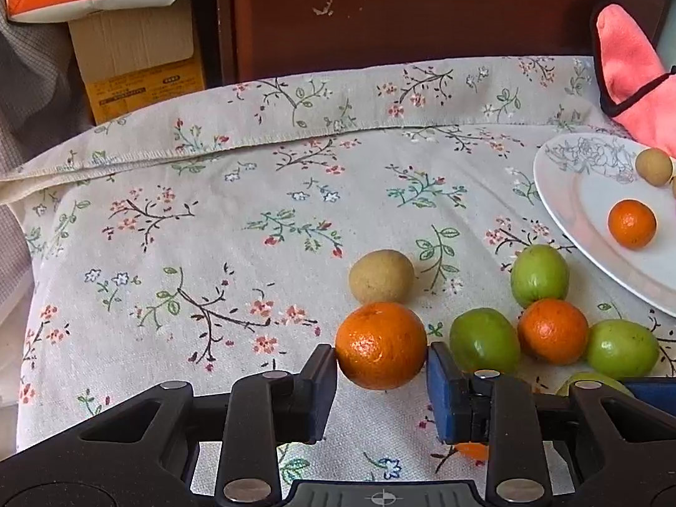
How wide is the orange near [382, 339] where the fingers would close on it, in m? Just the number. 0.030
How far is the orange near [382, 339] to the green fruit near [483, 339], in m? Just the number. 0.052
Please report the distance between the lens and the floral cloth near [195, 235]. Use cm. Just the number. 23.4
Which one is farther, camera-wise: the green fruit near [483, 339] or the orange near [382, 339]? green fruit
